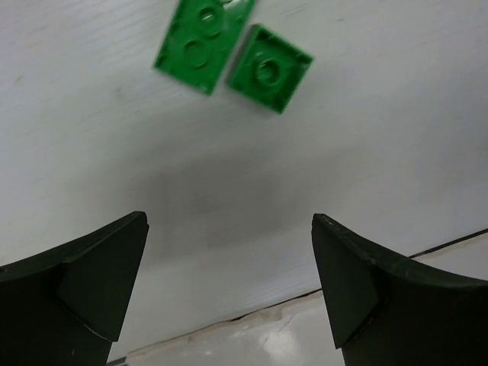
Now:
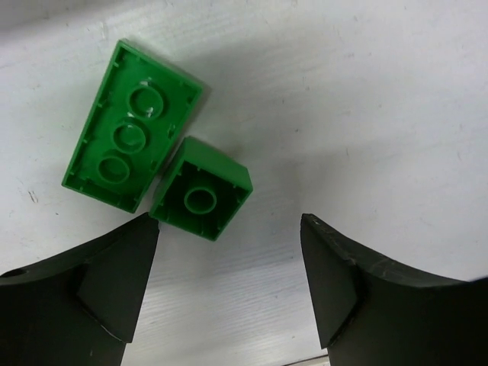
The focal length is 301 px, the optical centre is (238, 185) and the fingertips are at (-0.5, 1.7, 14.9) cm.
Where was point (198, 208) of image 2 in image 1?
[267, 80]
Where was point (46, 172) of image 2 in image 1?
[134, 67]
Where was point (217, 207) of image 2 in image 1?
[281, 80]
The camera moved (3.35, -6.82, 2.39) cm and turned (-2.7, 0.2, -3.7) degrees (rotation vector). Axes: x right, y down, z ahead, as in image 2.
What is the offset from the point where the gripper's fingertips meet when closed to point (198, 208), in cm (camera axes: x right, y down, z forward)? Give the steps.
Match in image 1: (267, 80)
Lens distortion: small
With the camera's turn undone = (267, 80) rotated by (2.7, -0.2, 3.7) degrees = (274, 66)
Shift in y = 66 - 208 = -142 px
Pixels from centre = 66 - 185 = -119 px
Depth = (focal length * move down - pixels from centre * move ahead) / shift = (301 * (-6.82) - (-119) * 2.39) / (-142) = (-2052.82 - (-284.41)) / (-142) = -1768.41 / (-142) = 12.5 cm
Right of the camera = (x - centre x) * depth / focal length = (198 - 238) * 12.5 / 301 = -1.7 cm
Down from the camera = (y - centre y) * depth / focal length = (208 - 185) * 12.5 / 301 = 1.0 cm
From the fingertips = (right, down, depth) - fingertips = (-1.7, 1.0, 12.5) - (-0.5, 1.7, 14.9) = (-1.2, -0.7, -2.4) cm
Would the fingertips close on that exact spot? no
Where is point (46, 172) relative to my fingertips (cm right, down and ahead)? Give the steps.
Match in image 1: (134, 67)
Lens distortion: small
With the camera's turn undone = (134, 67) rotated by (2.7, -0.2, 3.7) degrees = (139, 43)
Shift in y = 43 - 172 = -129 px
Pixels from centre = 43 - 185 = -142 px
Depth = (focal length * move down - pixels from centre * move ahead) / shift = (301 * (-6.82) - (-142) * 2.39) / (-129) = (-2052.82 - (-339.38)) / (-129) = -1713.44 / (-129) = 13.3 cm
Right of the camera = (x - centre x) * depth / focal length = (46 - 238) * 13.3 / 301 = -8.5 cm
Down from the camera = (y - centre y) * depth / focal length = (172 - 185) * 13.3 / 301 = -0.6 cm
From the fingertips = (right, down, depth) - fingertips = (-8.5, -0.6, 13.3) - (-0.5, 1.7, 14.9) = (-8.0, -2.3, -1.6) cm
Would the fingertips close on that exact spot? no
